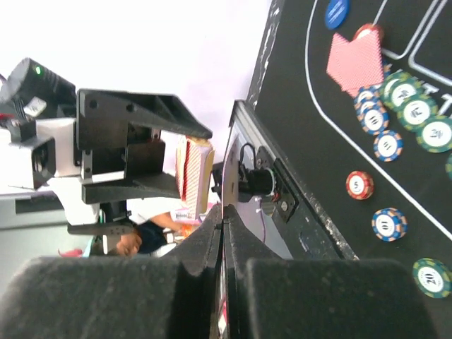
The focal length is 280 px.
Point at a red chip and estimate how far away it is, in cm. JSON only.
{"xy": [360, 183], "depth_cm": 38.8}
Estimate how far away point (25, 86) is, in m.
0.283
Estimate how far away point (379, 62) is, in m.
0.341
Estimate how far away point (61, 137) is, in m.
0.267
